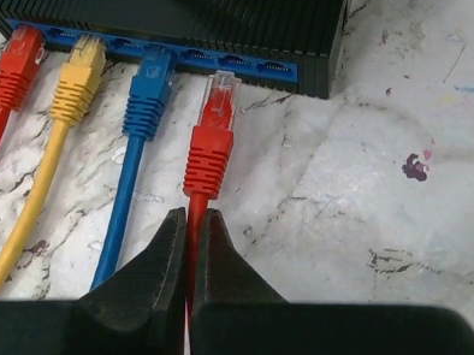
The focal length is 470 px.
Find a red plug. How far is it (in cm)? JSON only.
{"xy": [19, 59], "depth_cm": 18.2}
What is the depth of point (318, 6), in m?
0.157
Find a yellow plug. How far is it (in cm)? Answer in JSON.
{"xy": [78, 76], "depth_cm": 17.6}
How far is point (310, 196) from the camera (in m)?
0.163
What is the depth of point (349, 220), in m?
0.158
